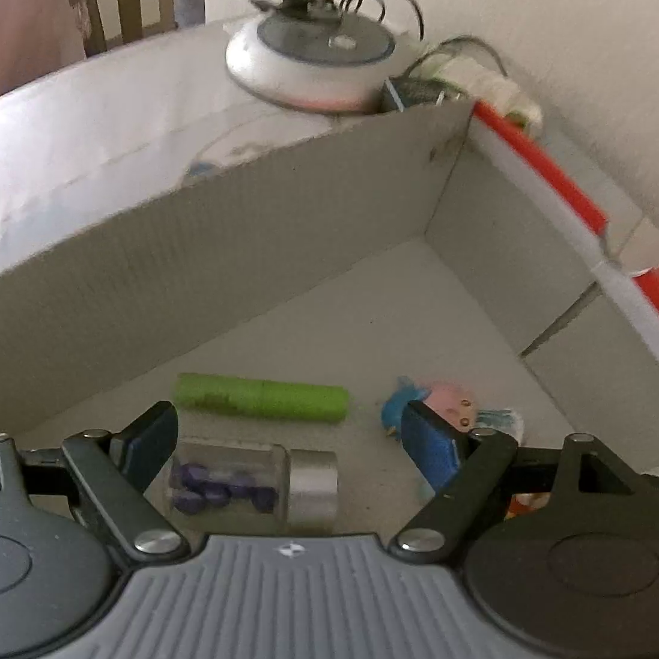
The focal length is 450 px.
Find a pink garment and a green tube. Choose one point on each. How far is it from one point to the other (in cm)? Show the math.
Pink garment: at (26, 21), depth ≈ 58.0 cm
Green tube: at (229, 395), depth ≈ 20.1 cm
Difference across the image ≈ 69.7 cm
Depth difference = 58.0 - 20.1 = 37.9 cm
Straight-line distance = sqrt(difference across the image^2 + depth difference^2) = sqrt(69.7^2 + 37.9^2) = 79.3 cm
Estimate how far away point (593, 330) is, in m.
0.179
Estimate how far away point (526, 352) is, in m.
0.230
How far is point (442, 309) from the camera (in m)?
0.249
